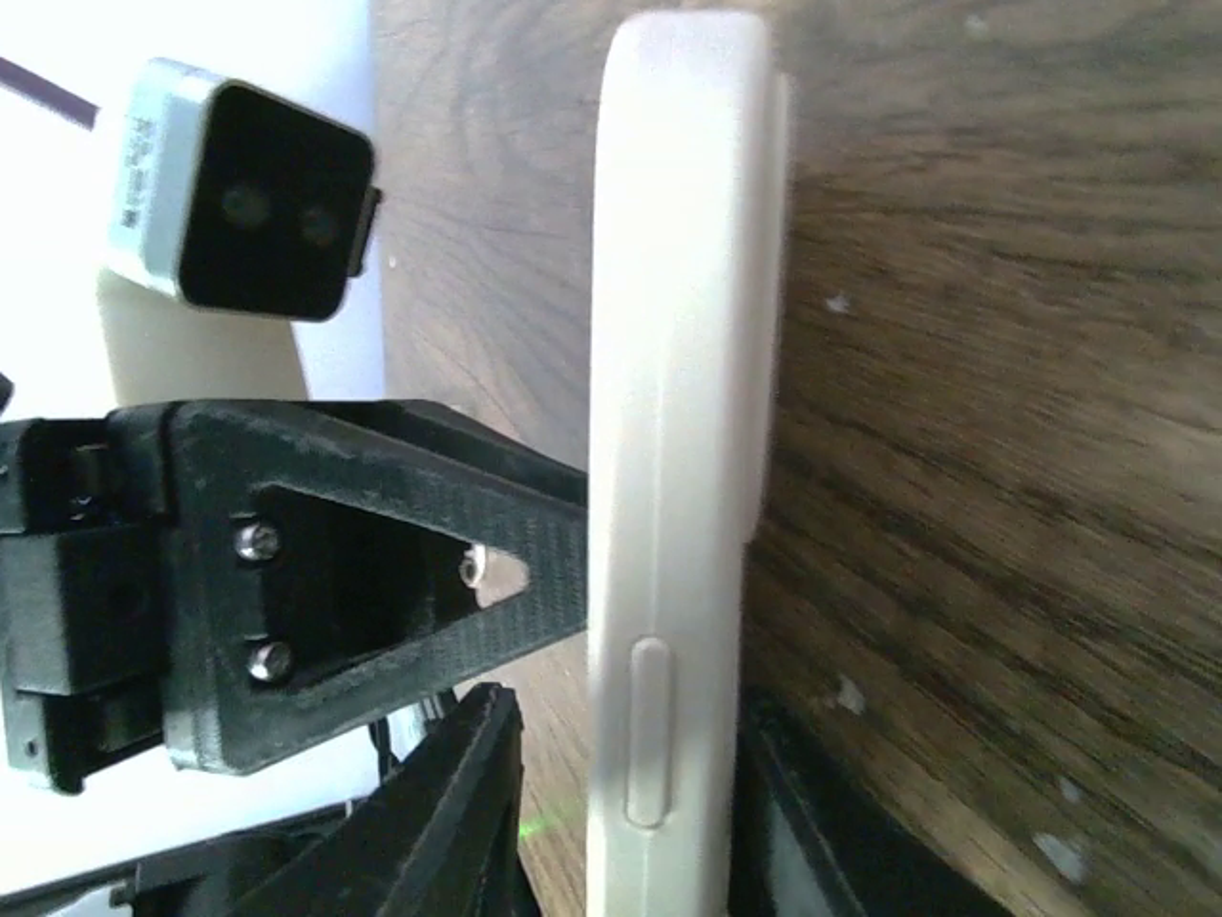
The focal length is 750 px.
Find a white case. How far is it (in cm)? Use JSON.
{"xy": [694, 115], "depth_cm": 5.9}
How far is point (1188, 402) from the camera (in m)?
0.065
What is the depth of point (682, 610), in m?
0.065
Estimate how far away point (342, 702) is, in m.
0.127
